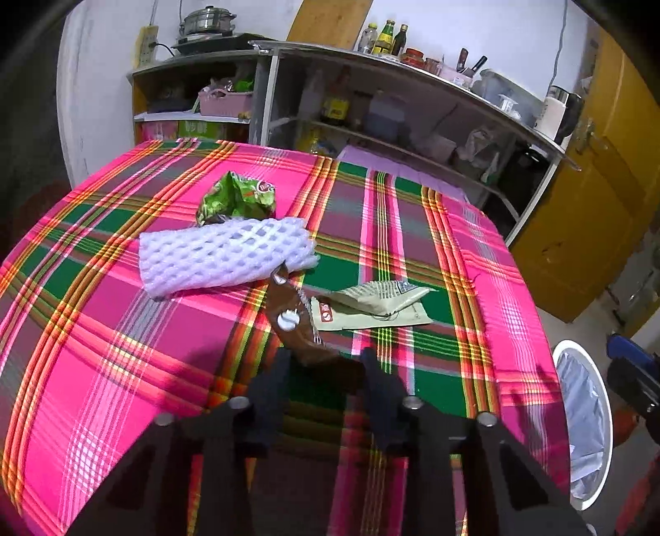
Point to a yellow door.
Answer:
(598, 186)

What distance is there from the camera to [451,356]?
0.149 meters

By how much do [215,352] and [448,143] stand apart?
1126 millimetres

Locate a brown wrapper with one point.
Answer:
(295, 326)

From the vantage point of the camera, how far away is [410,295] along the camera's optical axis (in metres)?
0.159

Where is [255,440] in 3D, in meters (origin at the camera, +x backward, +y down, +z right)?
(-0.062, 0.045, -0.021)

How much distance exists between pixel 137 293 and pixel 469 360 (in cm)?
22.5

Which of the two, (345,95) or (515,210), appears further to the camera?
(345,95)

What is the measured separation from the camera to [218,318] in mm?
135

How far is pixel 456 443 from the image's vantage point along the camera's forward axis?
6.2cm

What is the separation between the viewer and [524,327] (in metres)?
0.183

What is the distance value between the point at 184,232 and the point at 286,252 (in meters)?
0.062

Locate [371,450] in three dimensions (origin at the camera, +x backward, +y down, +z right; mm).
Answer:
(-104, 79, 22)

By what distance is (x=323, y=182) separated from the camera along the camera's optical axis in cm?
26.8

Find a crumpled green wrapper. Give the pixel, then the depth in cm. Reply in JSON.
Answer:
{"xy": [235, 198], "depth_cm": 16.5}

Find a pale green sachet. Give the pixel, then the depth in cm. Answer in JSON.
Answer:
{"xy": [371, 307], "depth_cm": 15.3}

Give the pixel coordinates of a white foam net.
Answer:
(223, 256)

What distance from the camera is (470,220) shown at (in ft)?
0.970

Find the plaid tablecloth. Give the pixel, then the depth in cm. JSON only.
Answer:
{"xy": [124, 330], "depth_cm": 11.3}

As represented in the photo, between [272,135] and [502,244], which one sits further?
[272,135]

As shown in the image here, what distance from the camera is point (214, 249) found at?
12.9 centimetres

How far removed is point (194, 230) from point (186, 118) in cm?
99.7

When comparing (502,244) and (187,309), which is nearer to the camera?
(187,309)
